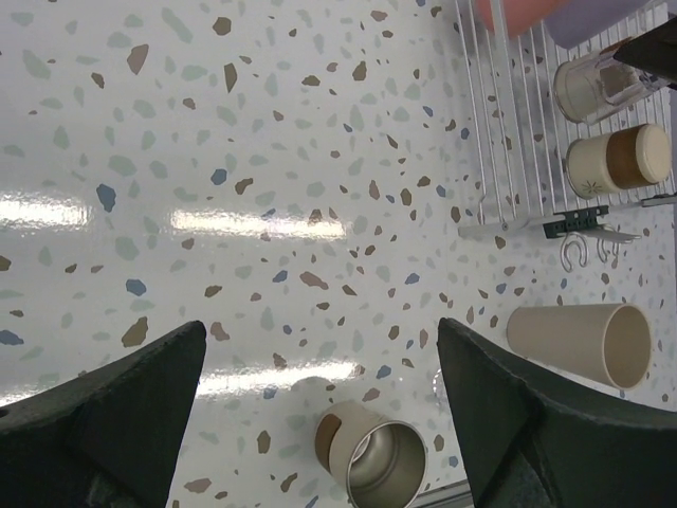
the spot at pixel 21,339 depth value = 29.3 cm
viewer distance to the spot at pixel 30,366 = 29.5 cm
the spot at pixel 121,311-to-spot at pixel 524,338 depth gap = 16.6 cm
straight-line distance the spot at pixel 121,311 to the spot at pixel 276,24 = 29.2 cm
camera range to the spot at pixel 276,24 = 38.7 cm
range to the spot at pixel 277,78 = 38.6 cm
